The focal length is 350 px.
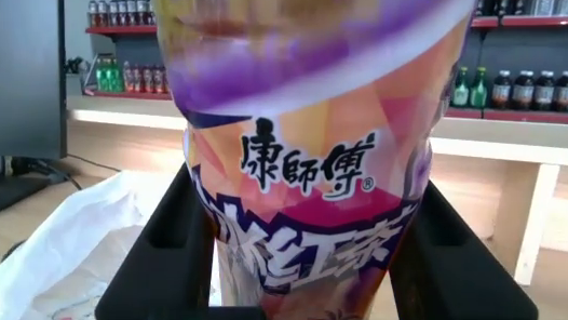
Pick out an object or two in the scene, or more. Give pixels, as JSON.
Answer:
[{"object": "bottle", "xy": [314, 155]}]

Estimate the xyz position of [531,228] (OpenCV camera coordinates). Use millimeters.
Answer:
(294, 81, 431)

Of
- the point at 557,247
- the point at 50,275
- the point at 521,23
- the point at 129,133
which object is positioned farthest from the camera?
the point at 521,23

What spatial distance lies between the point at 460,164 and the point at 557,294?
7.45 inches

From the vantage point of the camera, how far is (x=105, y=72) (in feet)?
6.455

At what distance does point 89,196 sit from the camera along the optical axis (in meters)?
0.437

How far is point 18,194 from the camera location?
66.1 cm

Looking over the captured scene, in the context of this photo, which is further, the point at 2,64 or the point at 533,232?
the point at 2,64

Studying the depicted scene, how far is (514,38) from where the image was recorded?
168.1 centimetres

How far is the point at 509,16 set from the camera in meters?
1.624

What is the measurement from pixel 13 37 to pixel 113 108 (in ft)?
0.651

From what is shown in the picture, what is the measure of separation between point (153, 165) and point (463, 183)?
55.4cm

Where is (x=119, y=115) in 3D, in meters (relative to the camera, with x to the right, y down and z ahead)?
(-0.275, -0.074, 0.580)

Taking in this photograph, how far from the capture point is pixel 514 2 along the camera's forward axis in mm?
1616

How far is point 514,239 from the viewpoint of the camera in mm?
464

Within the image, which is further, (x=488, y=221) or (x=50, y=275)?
(x=488, y=221)

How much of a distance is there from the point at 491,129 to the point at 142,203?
48.1 centimetres

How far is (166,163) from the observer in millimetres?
693
